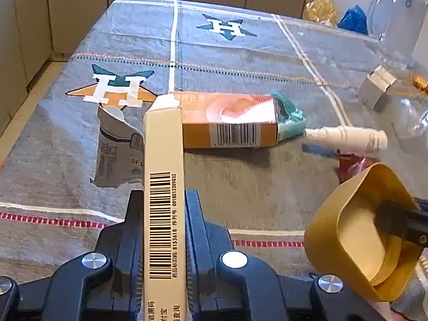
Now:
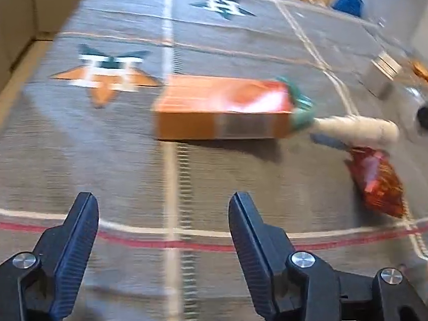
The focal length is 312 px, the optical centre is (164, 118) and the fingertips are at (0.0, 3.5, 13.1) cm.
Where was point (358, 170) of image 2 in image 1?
[345, 176]
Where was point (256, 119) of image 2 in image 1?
[245, 129]
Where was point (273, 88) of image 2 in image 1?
[263, 101]
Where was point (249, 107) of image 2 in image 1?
[239, 118]
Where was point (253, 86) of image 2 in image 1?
[244, 99]
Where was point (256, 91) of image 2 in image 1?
[247, 104]
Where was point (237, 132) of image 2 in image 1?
[228, 141]
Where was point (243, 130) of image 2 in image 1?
[233, 139]
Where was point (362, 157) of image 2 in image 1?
[350, 164]
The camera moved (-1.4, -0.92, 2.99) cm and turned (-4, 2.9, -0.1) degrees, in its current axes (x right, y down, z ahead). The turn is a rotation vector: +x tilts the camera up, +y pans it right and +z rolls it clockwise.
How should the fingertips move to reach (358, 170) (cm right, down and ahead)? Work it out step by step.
In image 1: (345, 176)
Lens distortion: too large to triangulate
Estimated depth: about 22.2 cm
Right of the camera: about 16.3 cm
Down from the camera: about 4.4 cm
Offset = (right, down, depth) - fingertips = (16.3, 4.4, 22.2) - (0.0, 3.5, 13.1) = (16.3, 0.9, 9.1) cm
Would closing now pinch that exact spot? no
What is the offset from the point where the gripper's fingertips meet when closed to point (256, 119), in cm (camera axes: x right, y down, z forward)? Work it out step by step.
In image 1: (245, 129)
Lens distortion: small
With the camera's turn undone = (245, 129) rotated by (4, -2.9, 0.1) degrees = (228, 107)
Shift in x = 228 - 256 = -28 px
Pixels from centre = 228 - 164 = 64 px
Depth = (focal length * move right - pixels from centre * move ahead) / shift = (312 * (-1.4) - 64 * 2.99) / (-28) = (-436.8 - 191.36) / (-28) = -628.16 / (-28) = 22.4 cm
Right of the camera: about 6.8 cm
Down from the camera: about 0.1 cm
Offset = (right, down, depth) - fingertips = (6.8, 0.1, 22.4) - (0.0, 3.5, 13.1) = (6.8, -3.4, 9.3) cm
Would closing now pinch that exact spot? no
